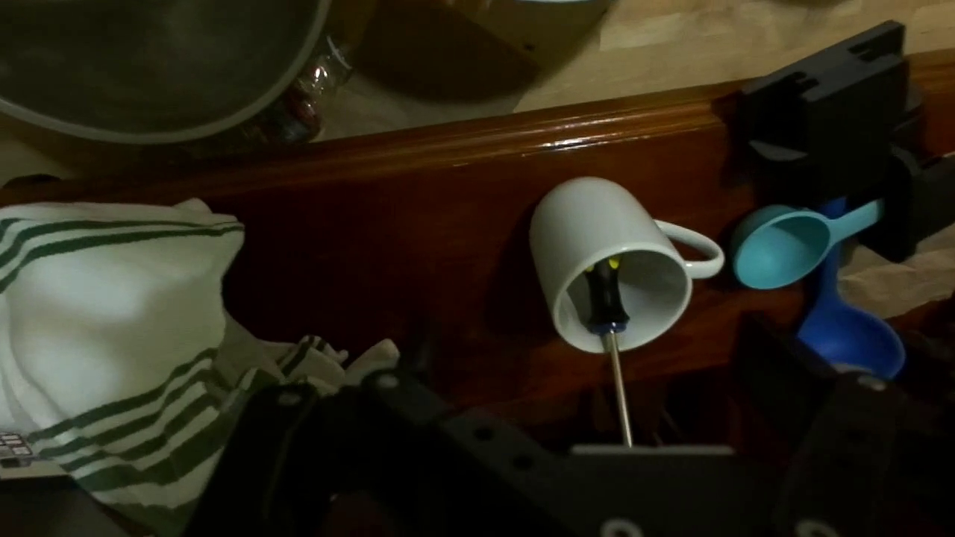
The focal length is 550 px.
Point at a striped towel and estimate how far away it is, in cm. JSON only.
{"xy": [127, 298], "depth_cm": 27.8}
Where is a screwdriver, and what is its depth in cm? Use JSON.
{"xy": [606, 298], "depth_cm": 33.3}
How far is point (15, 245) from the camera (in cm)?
29.4
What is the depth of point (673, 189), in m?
0.392
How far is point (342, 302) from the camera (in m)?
0.410
